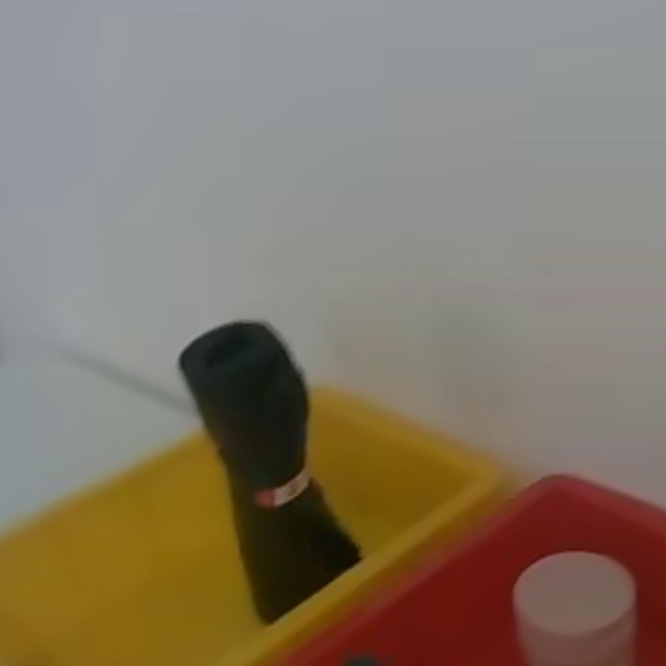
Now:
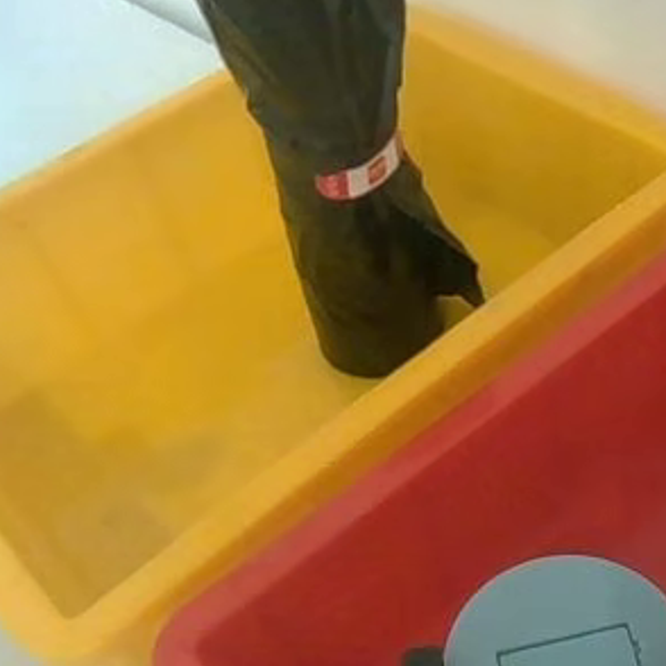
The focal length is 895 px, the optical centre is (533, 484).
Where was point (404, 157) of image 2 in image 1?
[311, 481]
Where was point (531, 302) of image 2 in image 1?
[386, 561]
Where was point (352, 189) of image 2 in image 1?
[277, 500]
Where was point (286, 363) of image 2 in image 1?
[229, 620]
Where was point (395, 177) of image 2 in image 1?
[304, 493]
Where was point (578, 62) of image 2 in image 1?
[427, 421]
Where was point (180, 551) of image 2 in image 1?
out of view
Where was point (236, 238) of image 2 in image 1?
[197, 539]
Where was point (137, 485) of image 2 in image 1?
out of view
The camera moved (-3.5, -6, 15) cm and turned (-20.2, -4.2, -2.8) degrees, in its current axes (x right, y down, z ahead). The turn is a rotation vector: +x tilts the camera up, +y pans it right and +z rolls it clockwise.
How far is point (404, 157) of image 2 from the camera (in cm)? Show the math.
In image 1: (311, 481)
Lens distortion: small
With the camera's turn undone = (311, 481) rotated by (20.2, 4.2, 2.8) degrees = (376, 144)
Disparity in x = 376 - 404 = -28 px
Pixels from centre = 376 - 533 = -157 px
Depth = (focal length * move right - pixels from centre * move ahead) / disparity = (895 * (-3.5) - (-157) * 15) / (-28) = (-3132.5 - (-2355)) / (-28) = -777.5 / (-28) = 27.8 cm
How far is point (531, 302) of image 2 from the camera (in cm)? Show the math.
In image 1: (386, 561)
Lens distortion: small
With the camera's turn undone = (386, 561) rotated by (20.2, 4.2, 2.8) degrees = (454, 234)
Disparity in x = 454 - 531 = -77 px
Pixels from centre = 454 - 533 = -79 px
Depth = (focal length * move right - pixels from centre * move ahead) / disparity = (895 * (-3.5) - (-79) * 15) / (-77) = (-3132.5 - (-1185)) / (-77) = -1947.5 / (-77) = 25.3 cm
